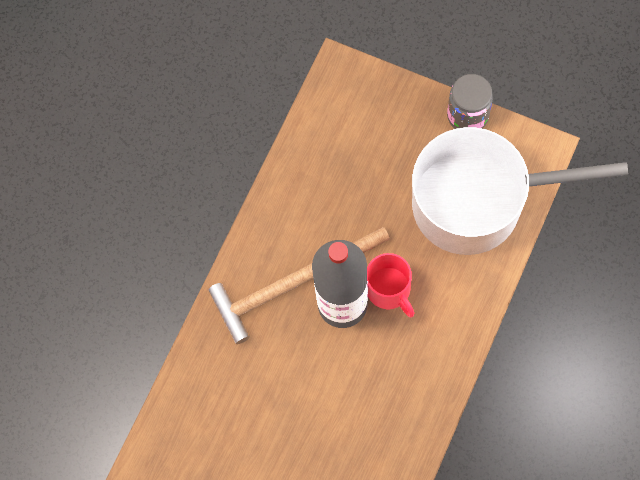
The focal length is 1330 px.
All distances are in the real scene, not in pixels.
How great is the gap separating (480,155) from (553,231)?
0.731m

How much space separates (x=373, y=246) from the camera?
7.707 feet

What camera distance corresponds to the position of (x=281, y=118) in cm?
319.1

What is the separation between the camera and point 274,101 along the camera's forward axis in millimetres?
3205

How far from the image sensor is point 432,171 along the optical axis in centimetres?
240.2

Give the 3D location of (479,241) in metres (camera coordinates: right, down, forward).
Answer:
(0.274, 0.003, 2.278)

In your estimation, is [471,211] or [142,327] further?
[142,327]

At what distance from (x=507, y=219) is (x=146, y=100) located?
3.865 feet

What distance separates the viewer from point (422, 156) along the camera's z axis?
2.308m

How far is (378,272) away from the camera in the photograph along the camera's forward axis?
2.347 metres

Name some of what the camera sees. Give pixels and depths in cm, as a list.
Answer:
- jar (470, 102): 232.9 cm
- pot (479, 188): 238.8 cm

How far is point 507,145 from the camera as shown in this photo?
2304 mm

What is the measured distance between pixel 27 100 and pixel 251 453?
1.339 metres

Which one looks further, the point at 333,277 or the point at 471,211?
the point at 471,211

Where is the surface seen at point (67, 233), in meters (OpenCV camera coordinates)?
(-0.595, -0.015, 3.122)

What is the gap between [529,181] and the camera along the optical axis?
227.3 cm

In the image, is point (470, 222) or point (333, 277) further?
point (470, 222)

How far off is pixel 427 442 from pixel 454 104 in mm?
594
